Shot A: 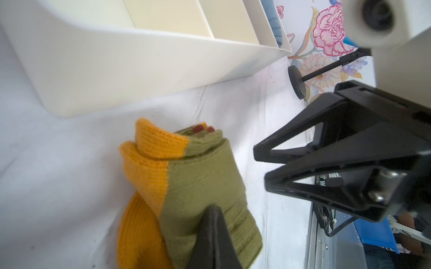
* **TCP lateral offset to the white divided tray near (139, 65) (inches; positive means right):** -1.2
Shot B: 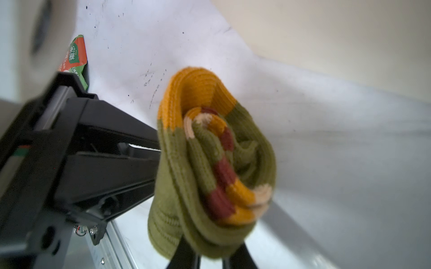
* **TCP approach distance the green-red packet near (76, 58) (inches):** 10.7
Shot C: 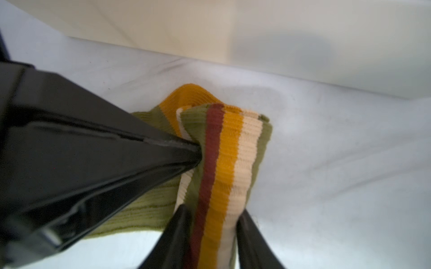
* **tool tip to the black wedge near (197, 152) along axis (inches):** 0.6
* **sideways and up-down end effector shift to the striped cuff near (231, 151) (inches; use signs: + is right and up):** [+0.4, +1.7]
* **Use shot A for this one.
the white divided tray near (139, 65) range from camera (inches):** 2.6
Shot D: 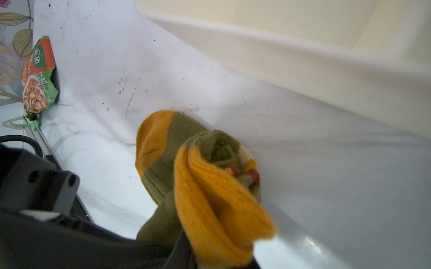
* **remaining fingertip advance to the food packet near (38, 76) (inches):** 9.1
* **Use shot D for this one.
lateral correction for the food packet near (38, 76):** left
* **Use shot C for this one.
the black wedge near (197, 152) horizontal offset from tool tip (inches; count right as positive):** -0.3
